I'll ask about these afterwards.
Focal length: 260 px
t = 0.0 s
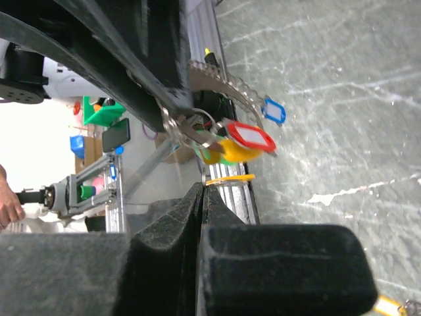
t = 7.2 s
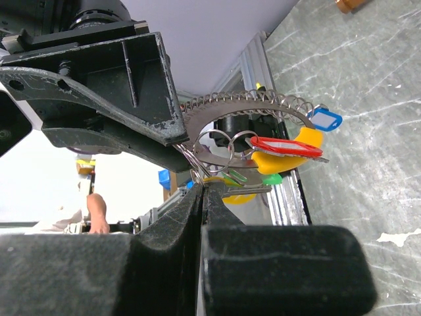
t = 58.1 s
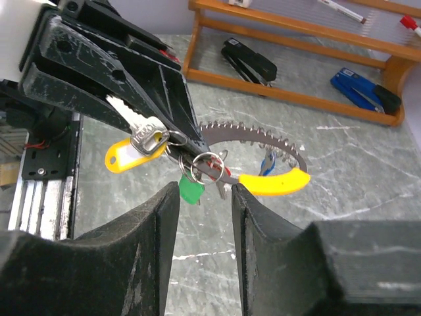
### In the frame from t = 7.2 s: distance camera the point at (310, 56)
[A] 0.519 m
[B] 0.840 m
[A]

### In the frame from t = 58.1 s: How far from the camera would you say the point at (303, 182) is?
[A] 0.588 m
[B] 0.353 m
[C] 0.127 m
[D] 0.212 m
[D]

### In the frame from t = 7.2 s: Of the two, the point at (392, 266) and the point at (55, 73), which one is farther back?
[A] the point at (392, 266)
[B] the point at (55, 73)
[A]

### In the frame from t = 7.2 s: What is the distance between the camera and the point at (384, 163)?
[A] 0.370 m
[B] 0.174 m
[A]

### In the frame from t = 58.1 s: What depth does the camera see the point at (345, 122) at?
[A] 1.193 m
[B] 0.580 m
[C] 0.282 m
[B]

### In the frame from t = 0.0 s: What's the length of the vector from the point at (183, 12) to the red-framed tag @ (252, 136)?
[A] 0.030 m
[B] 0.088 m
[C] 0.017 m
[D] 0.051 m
[B]

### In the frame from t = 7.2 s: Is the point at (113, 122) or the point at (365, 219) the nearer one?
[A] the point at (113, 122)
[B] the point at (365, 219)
[A]

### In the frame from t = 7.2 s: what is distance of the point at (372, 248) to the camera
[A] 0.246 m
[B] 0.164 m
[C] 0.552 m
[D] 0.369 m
[D]

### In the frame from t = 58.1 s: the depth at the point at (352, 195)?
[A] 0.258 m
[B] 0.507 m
[B]

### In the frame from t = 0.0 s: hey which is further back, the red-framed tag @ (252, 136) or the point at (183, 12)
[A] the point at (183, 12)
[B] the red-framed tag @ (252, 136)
[B]

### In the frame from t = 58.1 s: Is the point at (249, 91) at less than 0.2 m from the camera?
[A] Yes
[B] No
[B]

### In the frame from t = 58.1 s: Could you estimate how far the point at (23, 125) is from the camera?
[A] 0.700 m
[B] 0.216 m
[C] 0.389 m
[C]

